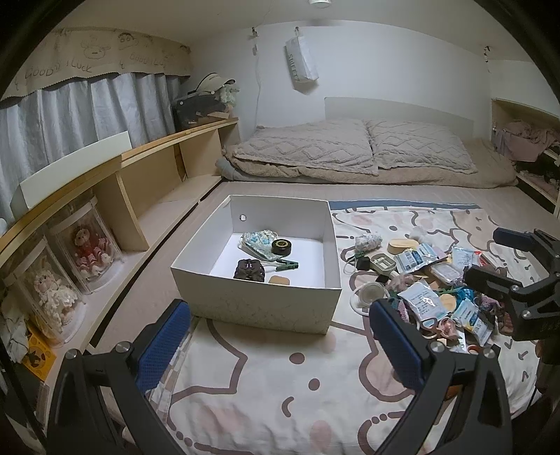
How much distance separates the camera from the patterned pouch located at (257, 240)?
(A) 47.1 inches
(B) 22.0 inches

(B)

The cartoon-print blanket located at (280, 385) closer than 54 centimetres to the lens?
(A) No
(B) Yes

(B)

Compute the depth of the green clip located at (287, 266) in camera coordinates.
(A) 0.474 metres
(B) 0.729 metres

(A)

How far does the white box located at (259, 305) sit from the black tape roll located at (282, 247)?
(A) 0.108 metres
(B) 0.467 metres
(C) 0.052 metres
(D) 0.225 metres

(D)

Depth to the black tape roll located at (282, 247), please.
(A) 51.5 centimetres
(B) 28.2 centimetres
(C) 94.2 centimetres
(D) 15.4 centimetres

(A)

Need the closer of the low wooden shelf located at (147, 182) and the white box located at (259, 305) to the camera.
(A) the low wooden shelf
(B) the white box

(B)

